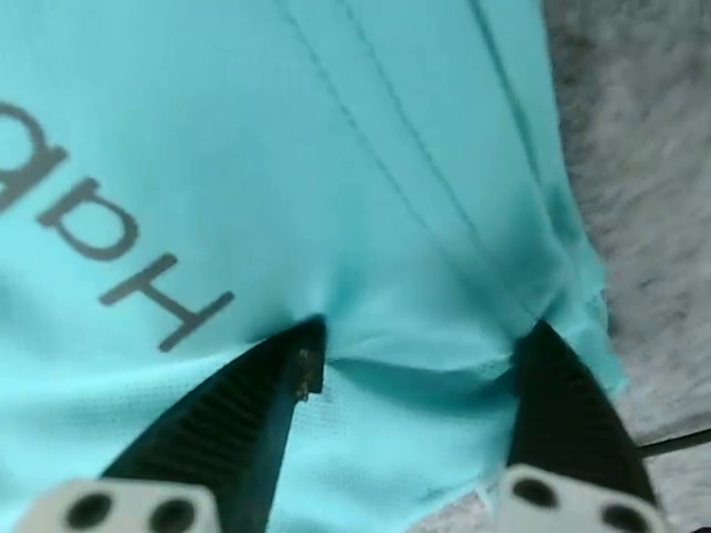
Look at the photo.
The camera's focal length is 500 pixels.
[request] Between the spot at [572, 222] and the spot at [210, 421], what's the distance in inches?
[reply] It comes to 3 in.
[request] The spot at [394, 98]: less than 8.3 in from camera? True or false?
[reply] true
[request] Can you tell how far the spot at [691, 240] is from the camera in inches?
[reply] Maybe 4 in.
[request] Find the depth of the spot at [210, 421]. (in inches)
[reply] About 4 in from the camera.
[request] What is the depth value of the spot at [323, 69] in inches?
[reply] 3 in.
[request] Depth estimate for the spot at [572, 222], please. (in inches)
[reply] Close to 4 in.
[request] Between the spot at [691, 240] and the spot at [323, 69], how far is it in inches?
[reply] About 3 in.
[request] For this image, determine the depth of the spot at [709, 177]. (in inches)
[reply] That's 4 in.
